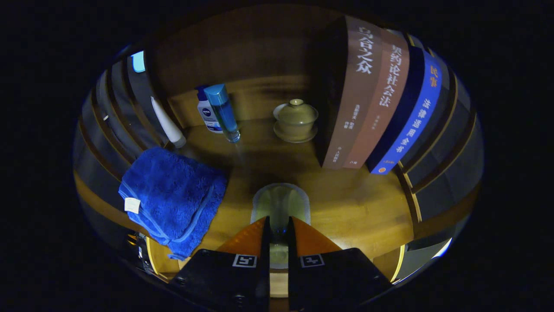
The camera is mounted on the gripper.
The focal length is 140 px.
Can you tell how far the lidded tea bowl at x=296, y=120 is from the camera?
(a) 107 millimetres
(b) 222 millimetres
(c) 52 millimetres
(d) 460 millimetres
(b)

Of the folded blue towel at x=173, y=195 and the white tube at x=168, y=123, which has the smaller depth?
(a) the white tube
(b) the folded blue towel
(b)

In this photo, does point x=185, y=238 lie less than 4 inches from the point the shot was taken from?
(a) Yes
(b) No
(b)

